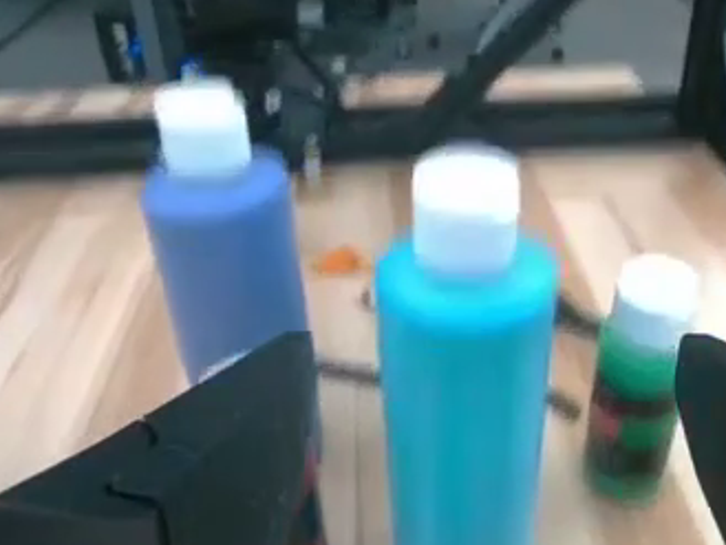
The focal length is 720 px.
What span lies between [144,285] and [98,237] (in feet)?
0.244

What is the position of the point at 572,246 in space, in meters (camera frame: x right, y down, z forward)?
(0.133, -0.017, 0.440)

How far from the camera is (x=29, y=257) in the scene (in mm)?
477

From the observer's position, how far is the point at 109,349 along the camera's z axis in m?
0.394

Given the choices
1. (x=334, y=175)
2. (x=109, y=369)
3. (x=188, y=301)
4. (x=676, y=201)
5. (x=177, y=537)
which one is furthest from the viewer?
(x=334, y=175)

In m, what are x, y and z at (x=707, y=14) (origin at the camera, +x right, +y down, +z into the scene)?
(0.250, -0.188, 0.485)

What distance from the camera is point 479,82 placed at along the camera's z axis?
0.528 m

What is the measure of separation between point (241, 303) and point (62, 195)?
35.0 centimetres

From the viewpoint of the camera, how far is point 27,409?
14.21 inches

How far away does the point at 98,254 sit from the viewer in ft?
1.552

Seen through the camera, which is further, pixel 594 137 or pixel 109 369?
pixel 594 137

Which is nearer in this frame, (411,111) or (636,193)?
(636,193)

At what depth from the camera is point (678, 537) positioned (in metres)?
0.268

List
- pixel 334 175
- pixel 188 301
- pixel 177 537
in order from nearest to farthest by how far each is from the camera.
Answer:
pixel 177 537 < pixel 188 301 < pixel 334 175

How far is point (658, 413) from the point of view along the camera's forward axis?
0.835 feet

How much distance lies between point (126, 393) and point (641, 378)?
244 mm

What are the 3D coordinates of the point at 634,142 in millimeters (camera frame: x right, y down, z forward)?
(218, -104, 549)

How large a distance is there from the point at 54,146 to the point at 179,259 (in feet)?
1.277

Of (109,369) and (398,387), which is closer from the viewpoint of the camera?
(398,387)

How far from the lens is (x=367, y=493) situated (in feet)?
0.991

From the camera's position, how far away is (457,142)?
1.826 feet

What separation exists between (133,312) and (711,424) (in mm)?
372

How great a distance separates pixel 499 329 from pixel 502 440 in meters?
0.041
